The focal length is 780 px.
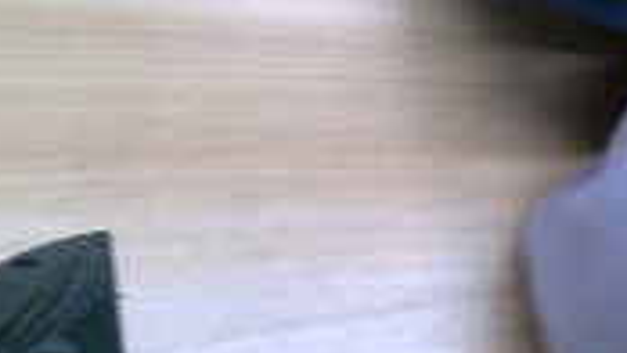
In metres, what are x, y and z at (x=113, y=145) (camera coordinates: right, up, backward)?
(-0.038, 0.006, -0.157)

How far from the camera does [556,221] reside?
5.85 inches

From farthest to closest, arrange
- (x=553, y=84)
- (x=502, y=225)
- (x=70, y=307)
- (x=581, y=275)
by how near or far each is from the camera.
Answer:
(x=553, y=84)
(x=502, y=225)
(x=581, y=275)
(x=70, y=307)

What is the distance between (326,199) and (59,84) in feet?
0.187

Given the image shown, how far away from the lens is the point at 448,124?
17.4 cm

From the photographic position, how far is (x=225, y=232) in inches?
5.98

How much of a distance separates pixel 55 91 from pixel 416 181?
7.4cm

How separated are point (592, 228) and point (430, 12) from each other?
0.076 metres

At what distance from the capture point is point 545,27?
194 mm

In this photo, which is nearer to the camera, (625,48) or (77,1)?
(77,1)

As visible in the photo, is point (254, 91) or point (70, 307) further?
point (254, 91)

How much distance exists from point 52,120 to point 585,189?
0.103m

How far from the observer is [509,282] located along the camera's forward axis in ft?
0.514

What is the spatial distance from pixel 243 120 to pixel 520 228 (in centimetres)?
6.2

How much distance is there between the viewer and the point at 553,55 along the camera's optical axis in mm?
190

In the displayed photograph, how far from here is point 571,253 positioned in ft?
0.457

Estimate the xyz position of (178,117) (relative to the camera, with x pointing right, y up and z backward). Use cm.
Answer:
(-2.7, 1.2, -16.3)

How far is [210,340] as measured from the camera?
5.54 inches

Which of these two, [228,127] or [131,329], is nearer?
[131,329]

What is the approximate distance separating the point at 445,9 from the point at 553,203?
2.38 inches

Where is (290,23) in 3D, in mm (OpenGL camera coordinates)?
(-5, 34, -180)

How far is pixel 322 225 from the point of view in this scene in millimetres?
156

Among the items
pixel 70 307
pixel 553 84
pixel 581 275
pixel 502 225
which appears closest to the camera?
pixel 70 307
